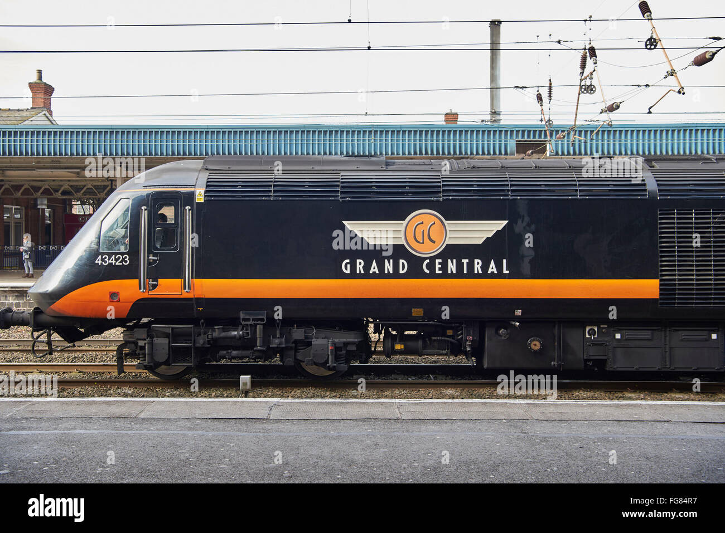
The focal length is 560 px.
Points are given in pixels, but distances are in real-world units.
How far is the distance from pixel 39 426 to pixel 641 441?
6.87 meters

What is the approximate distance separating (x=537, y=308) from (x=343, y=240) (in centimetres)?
304

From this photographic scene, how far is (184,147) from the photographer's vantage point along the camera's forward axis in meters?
18.5

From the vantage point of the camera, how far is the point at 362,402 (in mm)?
7746

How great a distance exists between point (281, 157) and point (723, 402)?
7.46m

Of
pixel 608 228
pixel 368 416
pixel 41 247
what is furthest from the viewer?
pixel 41 247

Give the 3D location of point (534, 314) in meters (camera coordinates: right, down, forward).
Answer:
(2.56, 0.72, 8.40)

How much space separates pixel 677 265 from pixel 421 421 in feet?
15.3

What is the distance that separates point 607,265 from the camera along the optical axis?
8.34 meters

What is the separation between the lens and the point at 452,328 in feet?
29.1

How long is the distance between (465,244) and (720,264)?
12.5 feet

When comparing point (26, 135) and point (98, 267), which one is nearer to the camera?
point (98, 267)

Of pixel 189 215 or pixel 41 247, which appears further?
pixel 41 247

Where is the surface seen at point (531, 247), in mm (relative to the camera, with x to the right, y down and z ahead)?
(2508, -281, 8359)

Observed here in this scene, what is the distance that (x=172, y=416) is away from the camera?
708cm

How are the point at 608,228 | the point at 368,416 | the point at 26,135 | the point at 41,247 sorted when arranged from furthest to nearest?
the point at 41,247 > the point at 26,135 > the point at 608,228 > the point at 368,416

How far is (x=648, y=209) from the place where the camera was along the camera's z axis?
331 inches

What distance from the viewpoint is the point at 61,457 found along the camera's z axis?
564 cm

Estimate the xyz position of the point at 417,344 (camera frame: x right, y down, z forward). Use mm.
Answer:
(866, 1230, 8891)

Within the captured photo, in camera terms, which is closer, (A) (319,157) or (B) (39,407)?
(B) (39,407)

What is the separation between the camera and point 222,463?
5547mm

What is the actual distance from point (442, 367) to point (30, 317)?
22.0ft
